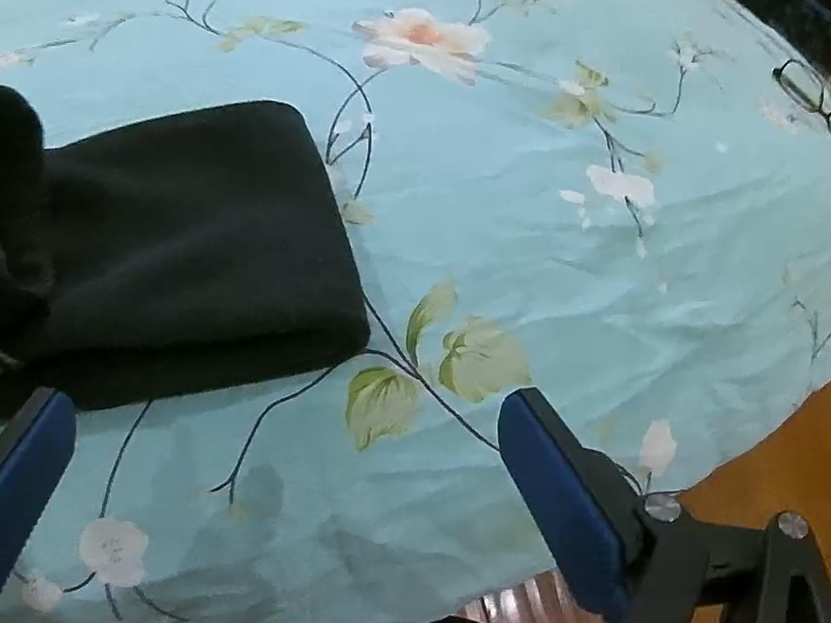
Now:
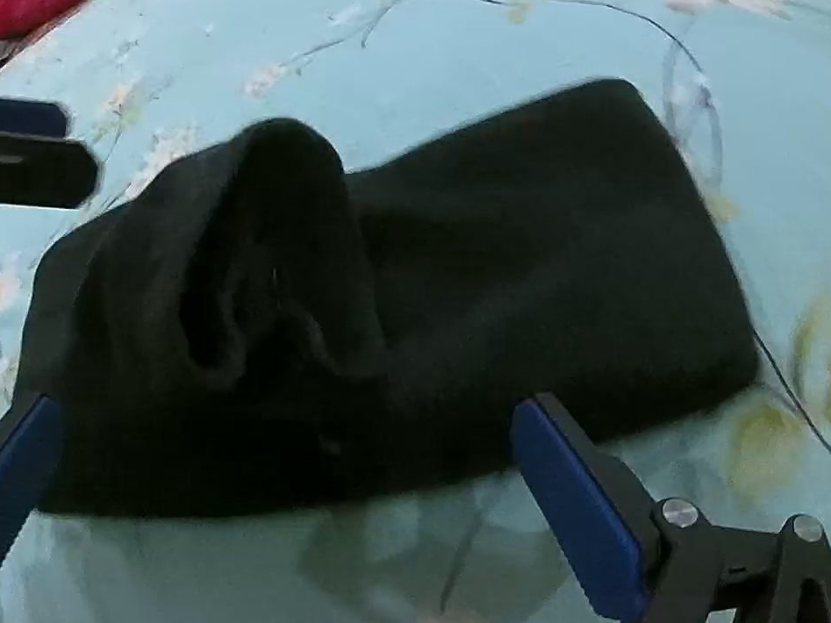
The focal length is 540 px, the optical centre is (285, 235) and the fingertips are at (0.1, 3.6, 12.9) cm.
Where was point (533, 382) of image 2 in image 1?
[169, 324]
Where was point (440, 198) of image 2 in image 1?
[115, 175]
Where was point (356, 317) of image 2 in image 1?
[34, 252]
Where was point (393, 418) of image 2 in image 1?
[53, 343]
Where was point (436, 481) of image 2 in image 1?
[90, 403]
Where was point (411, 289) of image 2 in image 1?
[79, 241]
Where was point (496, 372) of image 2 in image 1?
[140, 312]
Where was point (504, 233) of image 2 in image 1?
[164, 208]
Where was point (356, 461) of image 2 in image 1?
[22, 381]
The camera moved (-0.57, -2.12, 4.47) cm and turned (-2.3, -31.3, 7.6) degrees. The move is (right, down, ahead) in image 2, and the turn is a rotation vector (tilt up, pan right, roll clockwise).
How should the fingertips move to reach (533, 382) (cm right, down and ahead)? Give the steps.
Match in image 1: (169, 324)
Lens distortion: too large to triangulate
Estimated depth ≈ 14.0 cm
Right of the camera ≈ 7.2 cm
Down from the camera ≈ 4.3 cm
Offset = (right, down, depth) - fingertips = (7.2, 4.3, 14.0) - (0.1, 3.6, 12.9) = (7.1, 0.7, 1.1) cm
Between the fingers? no
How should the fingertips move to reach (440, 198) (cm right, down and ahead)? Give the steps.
Match in image 1: (115, 175)
Lens distortion: small
Without the rotation = (115, 175) rotated by (2.3, 31.3, -7.6) degrees = (409, 157)
Parallax in y = 157 - 198 = -41 px
Pixels from centre = 157 - 235 = -78 px
Depth = (focal length · move down - pixels from centre · move ahead) / parallax = (540 · (-2.12) - (-78) · 4.47) / (-41) = (-1144.8 - (-348.66)) / (-41) = -796.14 / (-41) = 19.4 cm
Right of the camera ≈ 5.7 cm
Down from the camera ≈ -1.3 cm
Offset = (right, down, depth) - fingertips = (5.7, -1.3, 19.4) - (0.1, 3.6, 12.9) = (5.6, -4.9, 6.5) cm
Between the fingers? no
